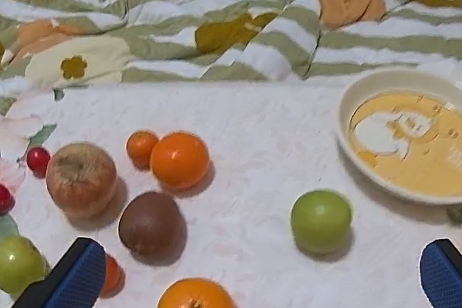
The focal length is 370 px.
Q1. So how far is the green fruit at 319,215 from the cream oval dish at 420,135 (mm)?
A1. 182

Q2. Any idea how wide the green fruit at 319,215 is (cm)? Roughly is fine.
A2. 5

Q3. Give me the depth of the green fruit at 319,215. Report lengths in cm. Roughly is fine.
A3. 28

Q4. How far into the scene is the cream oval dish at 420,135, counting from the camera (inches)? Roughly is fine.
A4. 15

